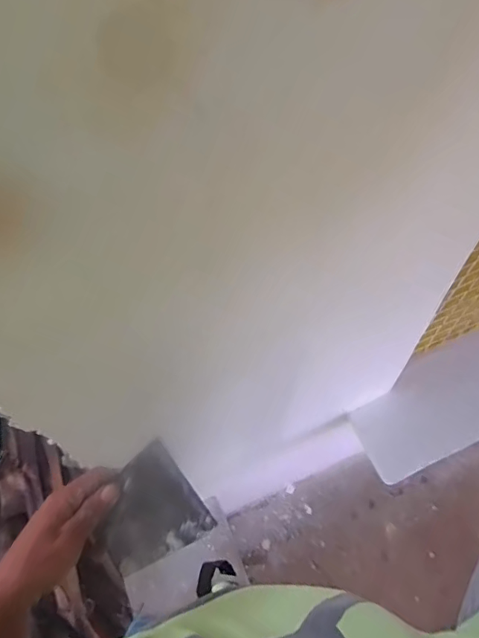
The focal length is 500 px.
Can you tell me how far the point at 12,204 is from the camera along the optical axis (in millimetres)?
461

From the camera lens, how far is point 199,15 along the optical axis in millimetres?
294

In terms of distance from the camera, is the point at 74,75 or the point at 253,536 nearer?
the point at 74,75

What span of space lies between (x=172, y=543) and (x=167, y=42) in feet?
1.33

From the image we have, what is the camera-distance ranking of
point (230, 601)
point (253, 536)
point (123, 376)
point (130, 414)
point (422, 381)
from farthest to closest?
point (253, 536)
point (422, 381)
point (130, 414)
point (123, 376)
point (230, 601)

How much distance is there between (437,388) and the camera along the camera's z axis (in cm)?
127.0

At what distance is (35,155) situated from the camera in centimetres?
45.4

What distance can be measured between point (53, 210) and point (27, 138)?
7.4 cm

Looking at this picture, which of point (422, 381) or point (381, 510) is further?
point (381, 510)

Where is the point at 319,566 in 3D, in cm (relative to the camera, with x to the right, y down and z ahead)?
(29.8, 92.6, 185.8)

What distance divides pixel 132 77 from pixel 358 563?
1939 mm

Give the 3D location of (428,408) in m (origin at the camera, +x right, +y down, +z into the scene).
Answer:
(0.490, 0.232, 1.288)

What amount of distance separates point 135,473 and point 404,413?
1.01m

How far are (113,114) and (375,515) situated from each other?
1.88m

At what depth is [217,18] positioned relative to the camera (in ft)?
0.99

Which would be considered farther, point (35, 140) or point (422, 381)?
point (422, 381)

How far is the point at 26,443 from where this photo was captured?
230.7 cm

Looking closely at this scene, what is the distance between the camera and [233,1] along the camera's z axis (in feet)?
0.97

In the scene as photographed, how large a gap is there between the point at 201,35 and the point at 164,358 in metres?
0.47

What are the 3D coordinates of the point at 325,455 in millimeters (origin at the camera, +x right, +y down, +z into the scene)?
(330, 524, 1909)

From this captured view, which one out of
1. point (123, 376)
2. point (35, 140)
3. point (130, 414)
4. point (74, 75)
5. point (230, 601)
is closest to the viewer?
point (74, 75)

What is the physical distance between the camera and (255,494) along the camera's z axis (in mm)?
1814

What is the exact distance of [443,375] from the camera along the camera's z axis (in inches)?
49.61
